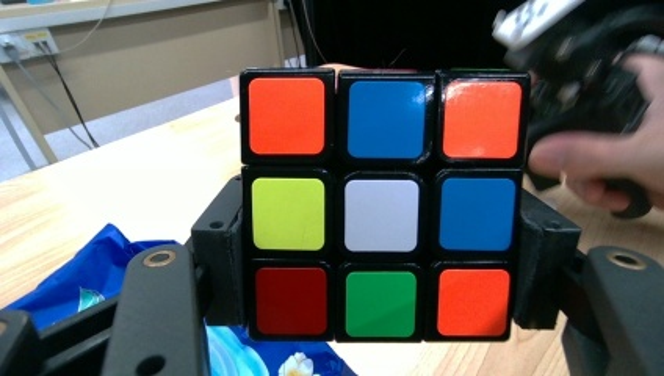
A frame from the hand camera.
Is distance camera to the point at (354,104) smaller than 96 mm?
Yes.
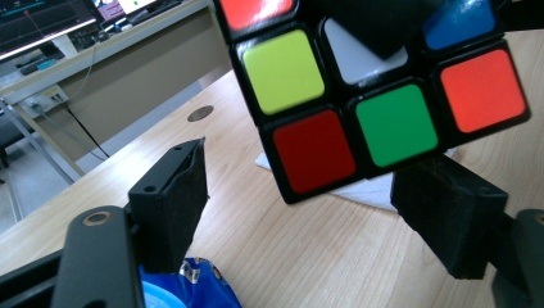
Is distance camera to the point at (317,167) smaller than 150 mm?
Yes.
